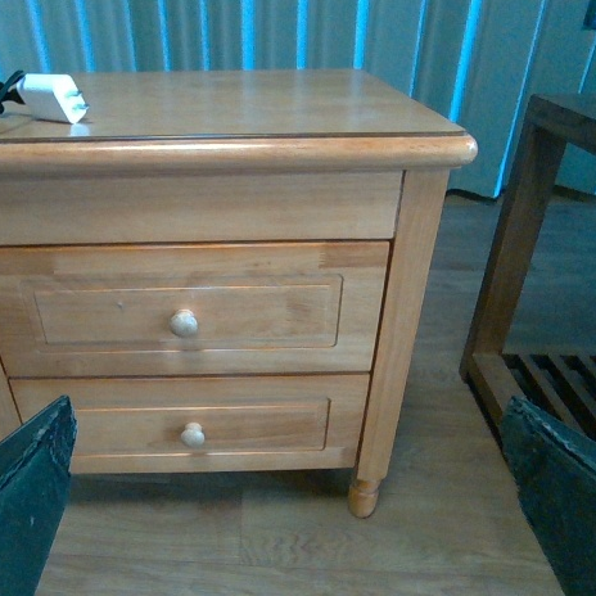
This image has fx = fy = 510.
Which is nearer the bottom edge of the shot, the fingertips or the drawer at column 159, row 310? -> the fingertips
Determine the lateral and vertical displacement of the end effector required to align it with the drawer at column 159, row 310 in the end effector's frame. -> left: 8.0 cm, then down: 18.3 cm
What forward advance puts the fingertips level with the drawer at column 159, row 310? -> about 33.0 cm
